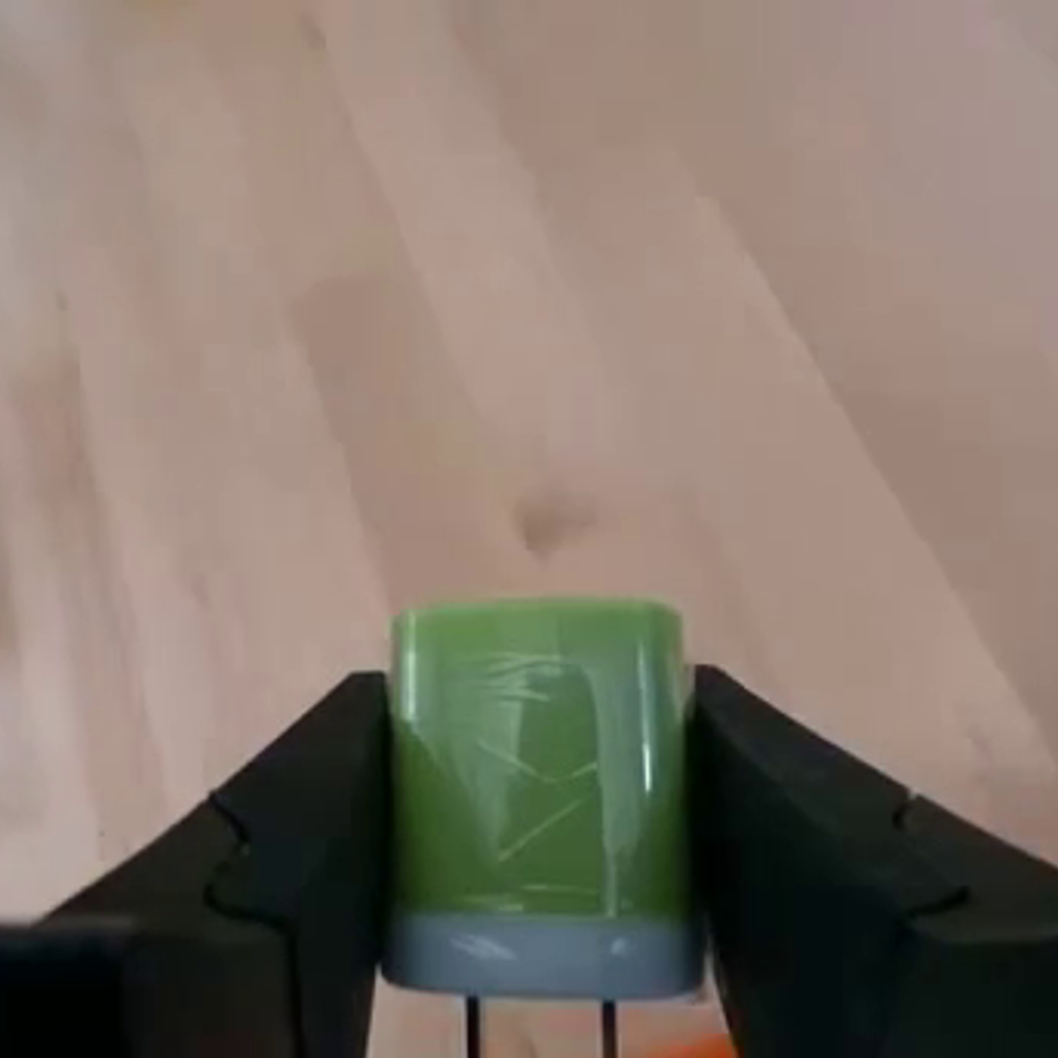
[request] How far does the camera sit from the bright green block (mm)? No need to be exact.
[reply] 86 millimeters.
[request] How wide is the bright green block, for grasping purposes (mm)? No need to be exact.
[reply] 25 millimeters.
